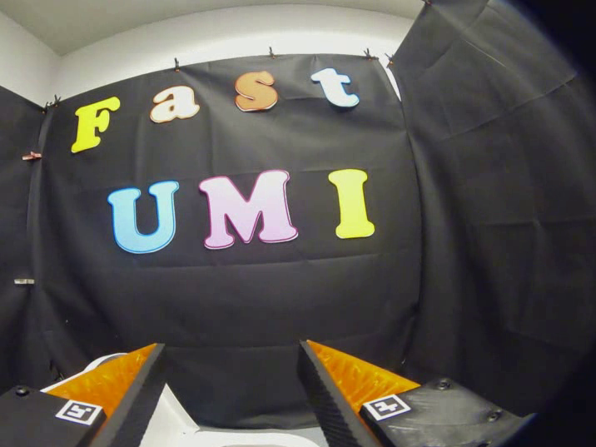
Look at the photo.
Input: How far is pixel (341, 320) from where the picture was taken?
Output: 0.953 meters
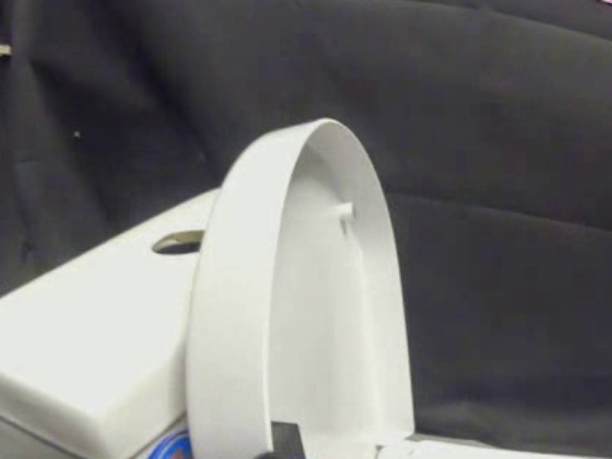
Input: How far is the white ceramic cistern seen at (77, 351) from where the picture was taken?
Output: 0.177 meters
